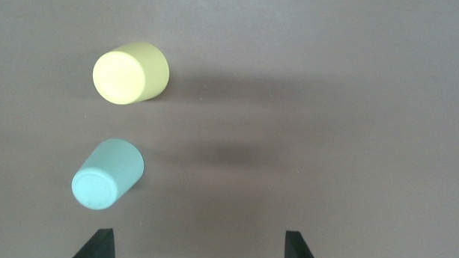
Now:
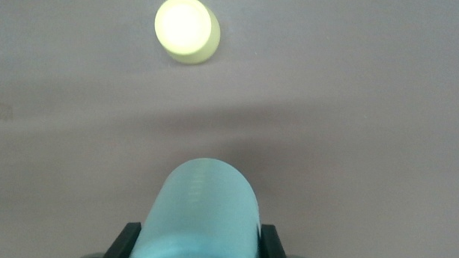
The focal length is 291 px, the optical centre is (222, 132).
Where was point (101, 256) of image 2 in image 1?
on the gripper
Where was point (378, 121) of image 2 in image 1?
[310, 176]
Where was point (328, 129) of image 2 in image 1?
[262, 176]
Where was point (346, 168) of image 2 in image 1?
[275, 213]
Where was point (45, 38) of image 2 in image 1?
[3, 55]
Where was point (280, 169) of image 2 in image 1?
[213, 205]
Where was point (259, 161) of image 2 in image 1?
[195, 195]
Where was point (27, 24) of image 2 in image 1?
out of view
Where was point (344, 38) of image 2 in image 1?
[286, 97]
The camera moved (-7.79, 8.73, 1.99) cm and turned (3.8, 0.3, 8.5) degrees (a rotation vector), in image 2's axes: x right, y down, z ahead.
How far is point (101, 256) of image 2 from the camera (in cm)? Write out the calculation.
Same point in image 1: it moves with the camera, so can't triangulate
Estimated depth ≈ 11.9 cm
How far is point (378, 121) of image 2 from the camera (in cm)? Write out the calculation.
Same point in image 1: (310, 176)
Lens distortion: small
Corrected for the turn = (310, 176) rotated by (-3.8, -0.3, -8.5) degrees = (316, 182)
Parallax in x = 316 - 378 = -62 px
Pixels from centre = 316 - 222 = 94 px
Depth = (focal length × move right - pixels from centre × move ahead) / parallax = (291 × (-7.79) - 94 × 1.99) / (-62) = (-2266.89 - 187.06) / (-62) = -2453.95 / (-62) = 39.6 cm
